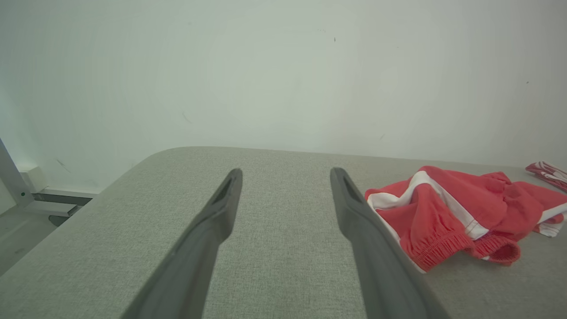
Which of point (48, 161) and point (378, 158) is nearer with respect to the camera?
point (378, 158)

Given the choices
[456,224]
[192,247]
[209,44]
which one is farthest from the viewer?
[209,44]

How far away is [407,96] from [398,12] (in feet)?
0.68

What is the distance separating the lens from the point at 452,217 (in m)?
0.22

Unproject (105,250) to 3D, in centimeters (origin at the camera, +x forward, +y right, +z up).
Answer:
(22.8, -20.0, -9.2)

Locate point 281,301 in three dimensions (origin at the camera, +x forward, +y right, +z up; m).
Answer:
(0.192, -0.003, -0.122)

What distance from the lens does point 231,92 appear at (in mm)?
582

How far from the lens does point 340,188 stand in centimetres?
9.3

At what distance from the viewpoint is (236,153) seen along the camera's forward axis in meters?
0.46

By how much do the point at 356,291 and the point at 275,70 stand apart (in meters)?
0.53

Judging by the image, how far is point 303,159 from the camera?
0.44 m

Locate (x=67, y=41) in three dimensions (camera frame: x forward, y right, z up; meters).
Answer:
(0.526, -0.578, 0.340)

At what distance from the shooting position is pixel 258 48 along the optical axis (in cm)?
53.7

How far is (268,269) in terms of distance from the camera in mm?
217

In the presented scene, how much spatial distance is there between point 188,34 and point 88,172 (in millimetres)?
577

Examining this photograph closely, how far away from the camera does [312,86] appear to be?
22.63 inches

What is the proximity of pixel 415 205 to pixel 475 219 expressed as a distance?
2.91 inches

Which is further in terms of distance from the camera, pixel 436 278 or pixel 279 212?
pixel 279 212

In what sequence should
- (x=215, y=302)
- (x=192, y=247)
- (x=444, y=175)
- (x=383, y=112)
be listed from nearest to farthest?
(x=192, y=247)
(x=215, y=302)
(x=444, y=175)
(x=383, y=112)

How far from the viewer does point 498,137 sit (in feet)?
2.06

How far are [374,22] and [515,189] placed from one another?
1.527ft

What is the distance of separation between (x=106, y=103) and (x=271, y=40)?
505mm

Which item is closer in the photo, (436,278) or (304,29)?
(436,278)
